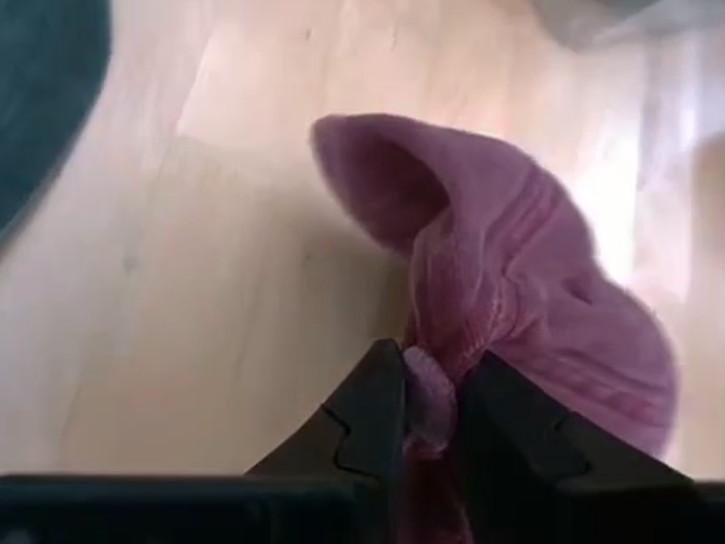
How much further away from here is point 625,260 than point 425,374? about 19.7 cm
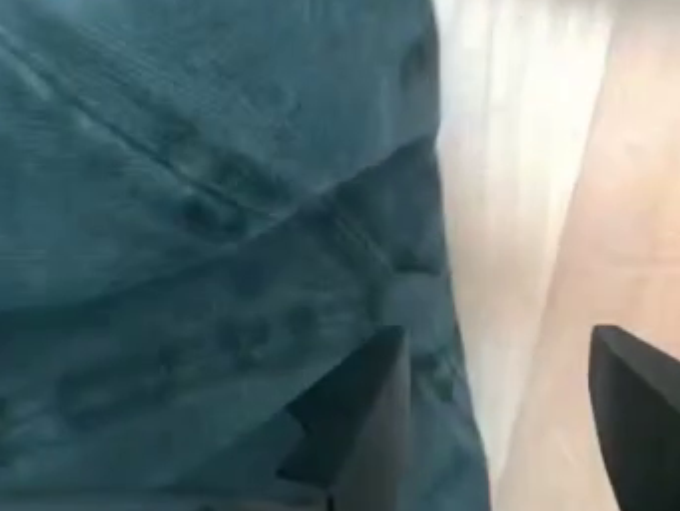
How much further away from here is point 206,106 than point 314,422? about 3.6 cm
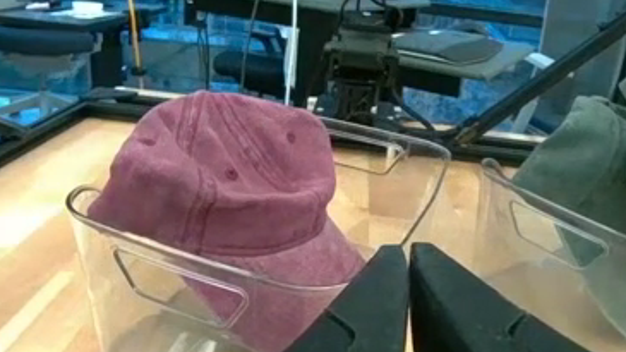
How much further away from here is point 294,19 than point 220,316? about 88.3 cm
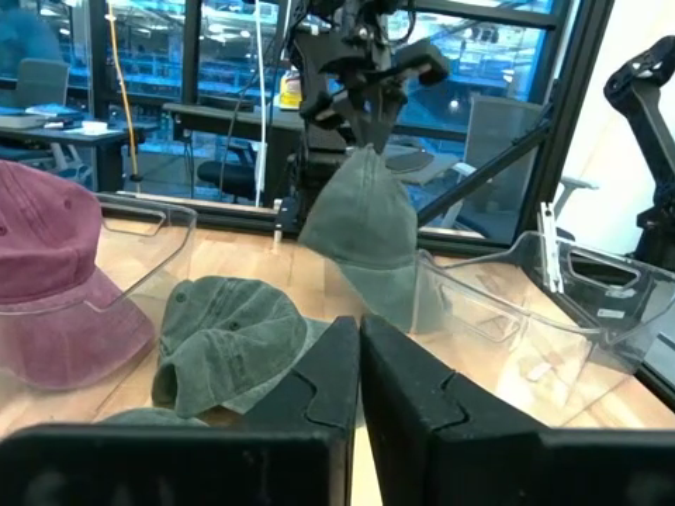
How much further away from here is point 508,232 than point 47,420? about 56.2 cm
